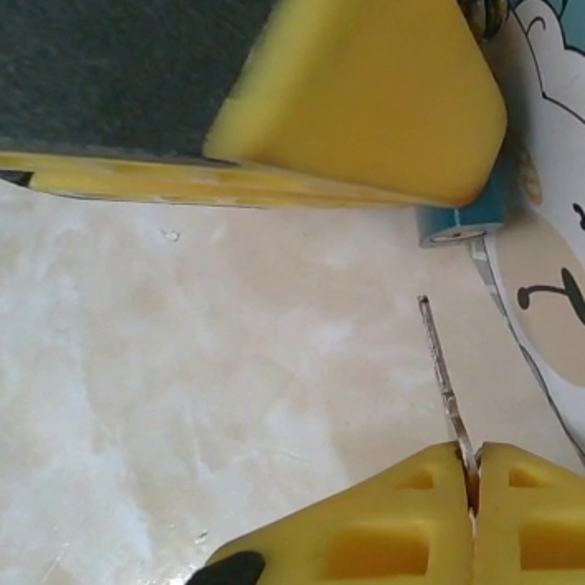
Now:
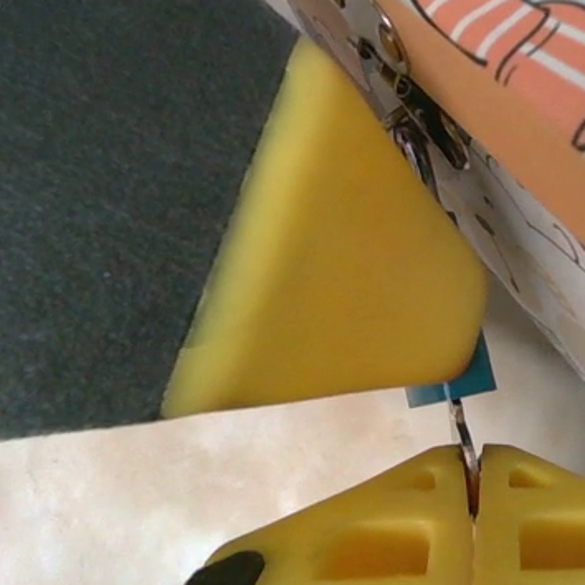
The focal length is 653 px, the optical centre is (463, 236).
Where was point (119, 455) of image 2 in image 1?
[256, 270]
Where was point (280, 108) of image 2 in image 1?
moved
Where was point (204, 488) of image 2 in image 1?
[331, 292]
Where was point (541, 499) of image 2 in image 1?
on the gripper
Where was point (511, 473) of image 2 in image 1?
on the gripper
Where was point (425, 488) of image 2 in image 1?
on the gripper
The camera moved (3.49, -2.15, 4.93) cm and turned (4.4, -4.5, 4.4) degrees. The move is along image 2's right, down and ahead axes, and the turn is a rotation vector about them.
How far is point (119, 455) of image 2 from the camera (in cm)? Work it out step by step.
Same point in image 1: (256, 270)
Lens distortion: small
With the camera's turn undone = (256, 270) rotated by (-4.4, 4.5, -4.4) degrees = (315, 333)
Disparity in x = 315 - 119 = 196 px
Pixels from centre = 315 - 463 = -148 px
Depth = (focal length * move right - pixels from centre * move ahead) / disparity = (653 * 3.49 - (-148) * 4.93) / 196 = (2278.97 - (-729.64)) / 196 = 3008.61 / 196 = 15.4 cm
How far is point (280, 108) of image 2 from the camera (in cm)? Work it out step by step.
Same point in image 1: it moved, so can't triangulate
Depth by eye: about 5.8 cm
